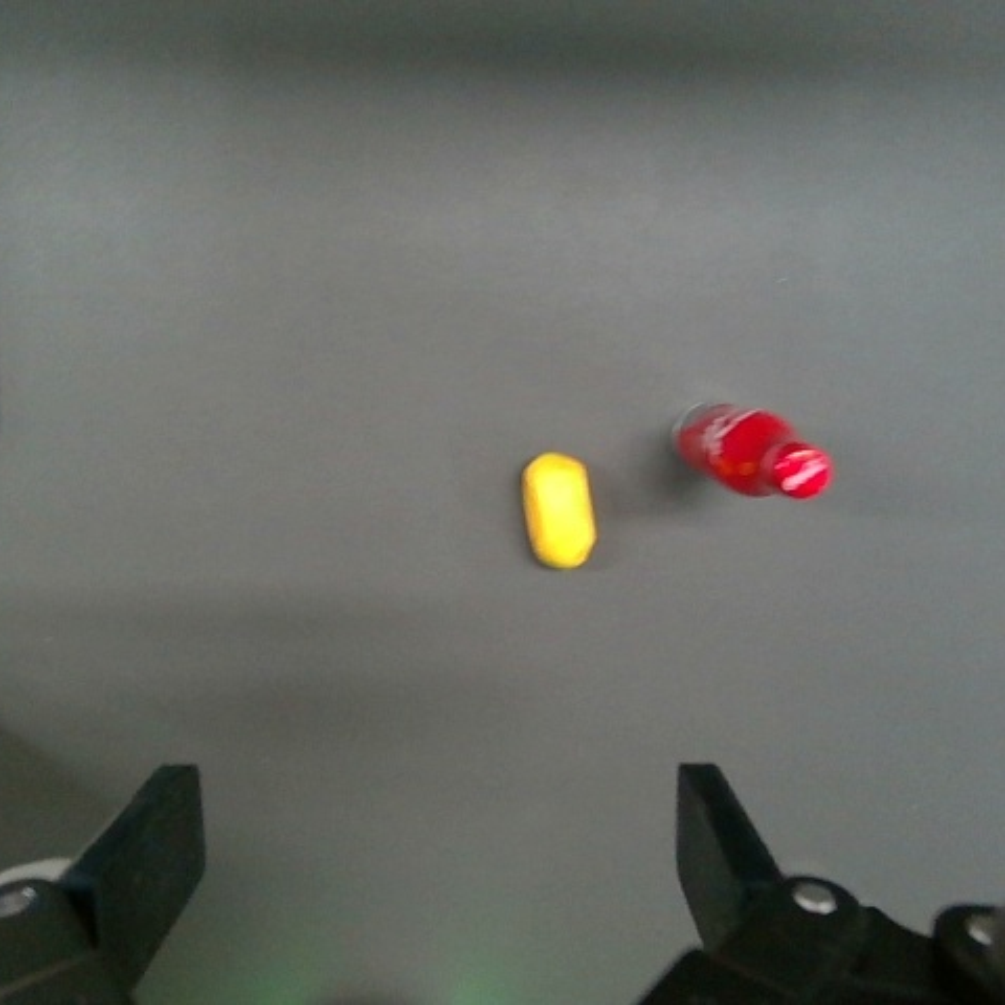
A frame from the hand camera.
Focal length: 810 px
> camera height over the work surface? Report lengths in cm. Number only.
58.4
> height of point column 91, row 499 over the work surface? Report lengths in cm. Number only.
0.0
